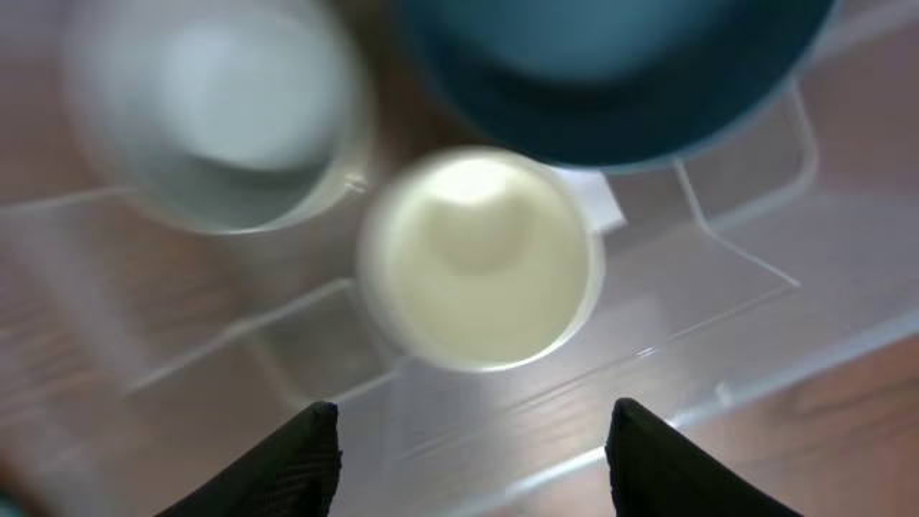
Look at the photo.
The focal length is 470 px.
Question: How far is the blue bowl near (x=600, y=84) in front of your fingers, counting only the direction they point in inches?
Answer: That'd be 7.0 inches.

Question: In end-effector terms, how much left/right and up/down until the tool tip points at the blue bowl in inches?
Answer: Correction is 2.7 inches right and 1.9 inches up.

